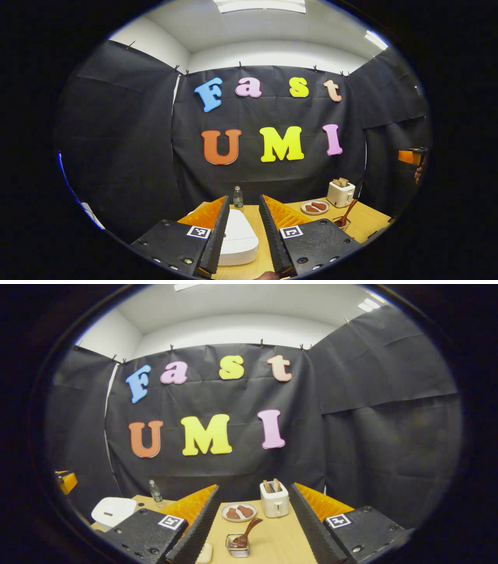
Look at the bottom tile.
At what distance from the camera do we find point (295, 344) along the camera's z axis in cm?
120.6

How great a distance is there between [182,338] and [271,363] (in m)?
1.072

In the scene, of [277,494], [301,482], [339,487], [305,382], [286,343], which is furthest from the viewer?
[286,343]

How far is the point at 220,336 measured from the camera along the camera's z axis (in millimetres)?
1090

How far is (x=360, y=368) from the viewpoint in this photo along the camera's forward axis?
604mm

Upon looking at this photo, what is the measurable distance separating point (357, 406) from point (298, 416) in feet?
1.503

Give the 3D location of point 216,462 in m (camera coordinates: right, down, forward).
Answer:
(-0.224, 0.297, 0.895)

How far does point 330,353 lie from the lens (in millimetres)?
837

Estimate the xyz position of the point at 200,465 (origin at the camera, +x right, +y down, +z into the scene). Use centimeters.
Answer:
(-33.7, 31.8, 87.5)

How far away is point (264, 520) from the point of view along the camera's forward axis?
533 mm

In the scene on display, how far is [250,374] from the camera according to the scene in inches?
41.07

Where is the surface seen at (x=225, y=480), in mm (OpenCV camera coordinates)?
(-168, 436, 875)

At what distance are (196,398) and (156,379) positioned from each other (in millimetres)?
418

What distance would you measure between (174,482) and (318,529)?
1028 millimetres

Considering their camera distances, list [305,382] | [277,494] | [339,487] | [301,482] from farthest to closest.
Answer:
[305,382]
[301,482]
[339,487]
[277,494]

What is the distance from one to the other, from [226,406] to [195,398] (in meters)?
0.240

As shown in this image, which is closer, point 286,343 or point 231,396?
point 231,396

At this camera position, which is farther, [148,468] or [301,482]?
[301,482]

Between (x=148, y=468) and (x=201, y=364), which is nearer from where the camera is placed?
(x=148, y=468)

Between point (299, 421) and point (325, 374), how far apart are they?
19.60 inches

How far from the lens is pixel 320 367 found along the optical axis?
98.4 cm

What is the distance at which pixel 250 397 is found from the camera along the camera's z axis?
0.999m

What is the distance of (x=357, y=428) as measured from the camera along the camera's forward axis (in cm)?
67.6
